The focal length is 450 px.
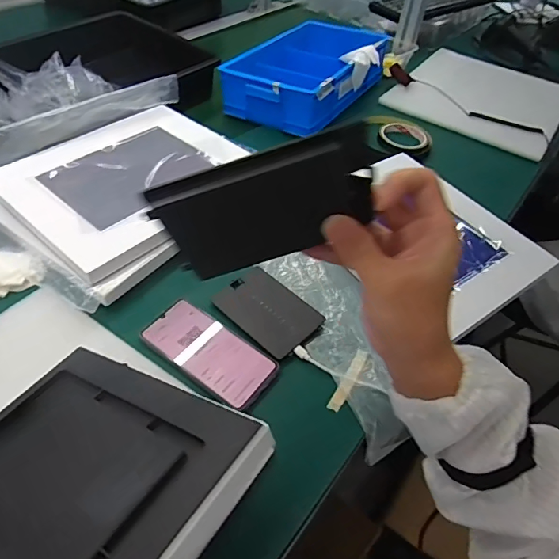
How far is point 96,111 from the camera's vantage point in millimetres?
652

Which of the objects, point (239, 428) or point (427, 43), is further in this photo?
point (427, 43)

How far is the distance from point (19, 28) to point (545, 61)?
1.339 m

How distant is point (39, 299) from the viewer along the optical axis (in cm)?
49.9

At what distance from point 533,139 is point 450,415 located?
709 millimetres

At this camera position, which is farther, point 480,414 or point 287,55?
point 287,55

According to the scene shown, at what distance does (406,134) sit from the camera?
819mm

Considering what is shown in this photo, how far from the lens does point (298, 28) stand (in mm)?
996

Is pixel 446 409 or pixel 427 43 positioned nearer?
pixel 446 409

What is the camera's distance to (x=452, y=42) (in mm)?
1082

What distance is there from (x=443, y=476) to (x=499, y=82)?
1016 millimetres

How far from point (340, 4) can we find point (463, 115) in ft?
1.792

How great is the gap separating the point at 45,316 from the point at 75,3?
1017 mm

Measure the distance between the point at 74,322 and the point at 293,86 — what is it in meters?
0.498

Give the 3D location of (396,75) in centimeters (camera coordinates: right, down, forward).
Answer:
(24.3, -42.3, 93.0)

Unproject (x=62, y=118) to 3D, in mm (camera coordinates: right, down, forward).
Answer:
(-306, -228, 633)

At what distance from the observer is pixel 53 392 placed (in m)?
0.403

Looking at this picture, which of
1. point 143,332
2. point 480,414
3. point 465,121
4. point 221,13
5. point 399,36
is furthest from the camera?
point 221,13

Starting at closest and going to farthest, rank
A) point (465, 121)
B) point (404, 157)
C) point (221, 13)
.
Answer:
point (404, 157), point (465, 121), point (221, 13)

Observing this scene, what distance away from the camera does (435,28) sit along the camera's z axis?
1072 millimetres

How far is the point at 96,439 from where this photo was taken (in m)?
0.338

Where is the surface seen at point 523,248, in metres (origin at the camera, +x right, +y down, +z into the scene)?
(0.349, -0.045, 0.641)

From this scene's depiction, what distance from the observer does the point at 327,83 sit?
73.9 cm
